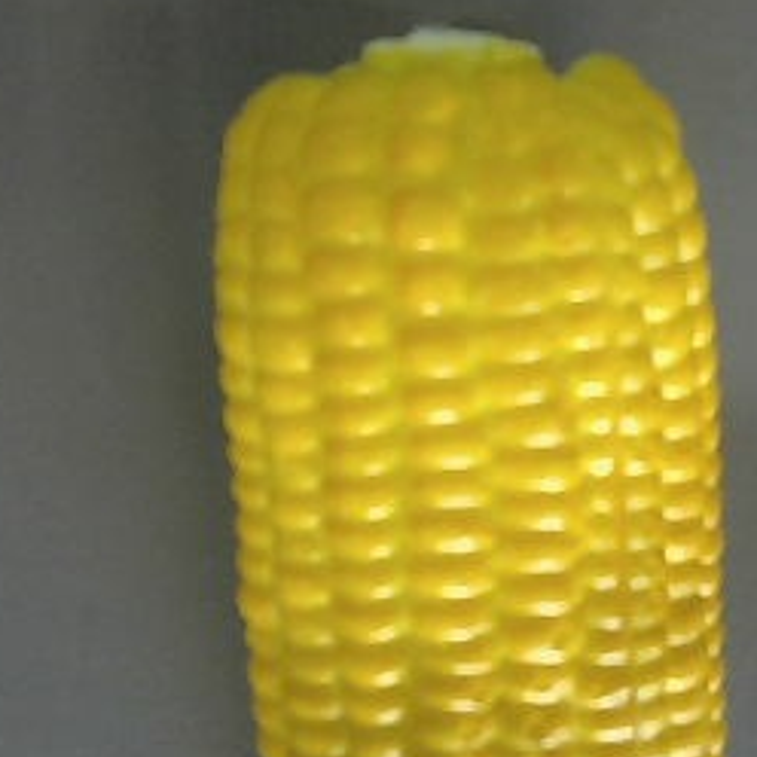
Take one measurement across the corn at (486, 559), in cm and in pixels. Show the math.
Actual size ≈ 4.8 cm
Opposite edges: (243, 567), (719, 553)
Size in pixels = √((719 − 243)² + (567 − 553)²) = 476 px
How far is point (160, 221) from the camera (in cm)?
16.6
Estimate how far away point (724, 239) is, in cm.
17.6
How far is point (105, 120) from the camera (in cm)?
16.3
